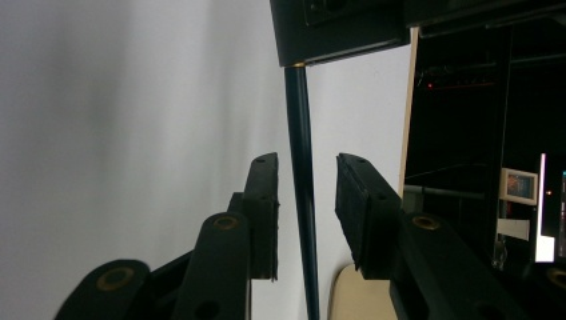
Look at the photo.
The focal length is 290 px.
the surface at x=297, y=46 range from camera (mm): 85
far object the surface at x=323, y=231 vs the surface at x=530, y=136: surface at x=530, y=136
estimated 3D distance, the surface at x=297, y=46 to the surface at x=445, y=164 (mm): 1888
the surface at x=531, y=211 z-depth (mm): 1161
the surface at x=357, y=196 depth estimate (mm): 82
